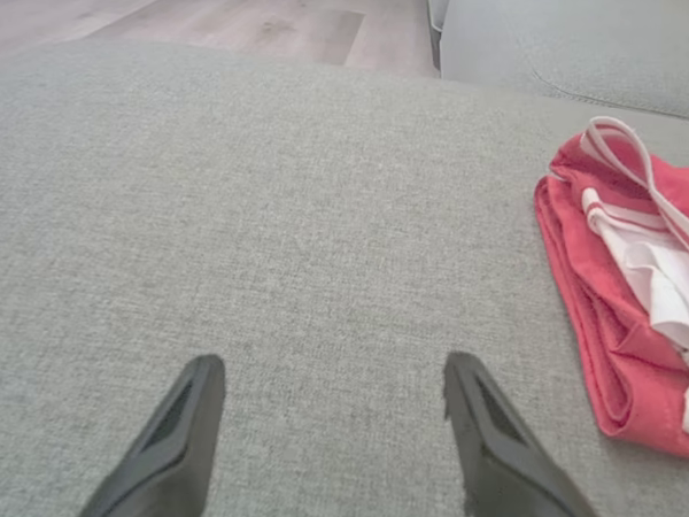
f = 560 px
(1) If I'm looking through this camera, how far away is point <540, 507>?
A. 20.2cm
B. 4.1cm
C. 7.0cm
D. 11.9cm
Solution: C.
(2) Looking at this photo, is point <440, 510> or point <415, 287> farther from where the picture was taken?
A. point <440, 510>
B. point <415, 287>
Solution: B.
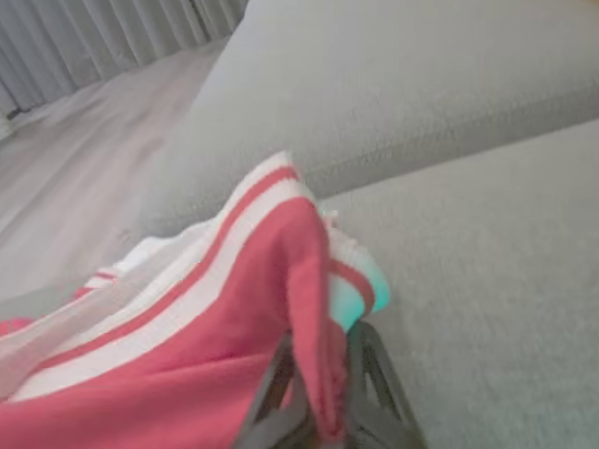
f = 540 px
(3) If I'm looking through this camera, how far away is point <587, 244>?
A. 22.3cm
B. 10.9cm
C. 15.6cm
D. 7.6cm
Solution: A.
(4) Looking at this photo, is point <218, 182> or point <550, 396> farther from where the picture was taken?
A. point <550, 396>
B. point <218, 182>
Solution: B.
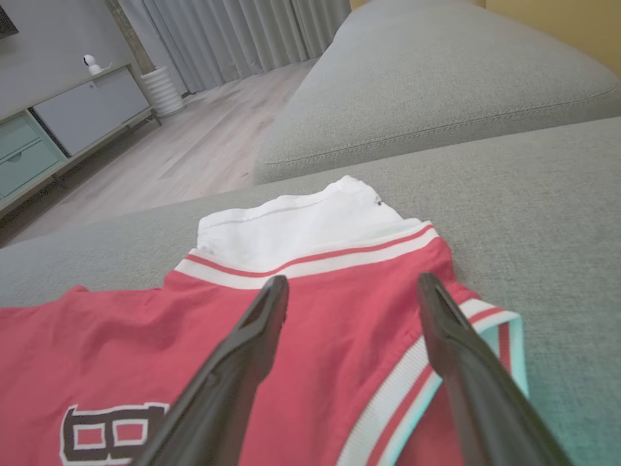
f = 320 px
(5) If I'm looking through this camera, how far away is point <12, 361>?
A. 41.0cm
B. 20.6cm
C. 5.2cm
D. 10.4cm
Solution: B.
(6) Looking at this photo, is point <32, 57> or point <516, 27> farther from where the picture was taken?
A. point <32, 57>
B. point <516, 27>
Solution: A.
